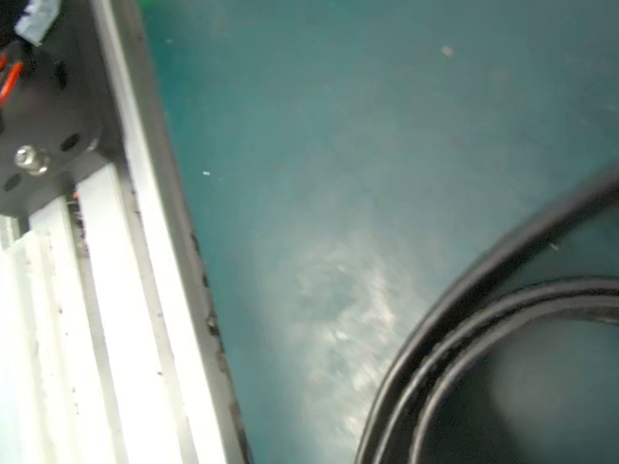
- Tell me which of point (604, 361) and point (145, 111) is more distant from the lens. Answer in JSON.
- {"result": "point (145, 111)"}
- Tell me which of point (433, 339) and point (344, 6) is more distant from the lens. Answer in JSON.
- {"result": "point (344, 6)"}
- Tell me which of point (62, 319) and point (438, 249) is more distant from the lens. Answer in JSON.
- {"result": "point (62, 319)"}
- For this image, determine the depth of point (263, 172). Use cm. Answer in JSON.
- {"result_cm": 18}
- What is the direct line distance between point (62, 319) and point (344, 6)? Use cm. Answer in JSON.
- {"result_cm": 18}
- how far is it point (145, 111) to point (438, 249)
Use cm. Answer in JSON.
- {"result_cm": 15}
- If you measured straight from point (263, 172) to point (433, 339) with a ruler, what would you get? Use cm. Answer in JSON.
- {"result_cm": 10}
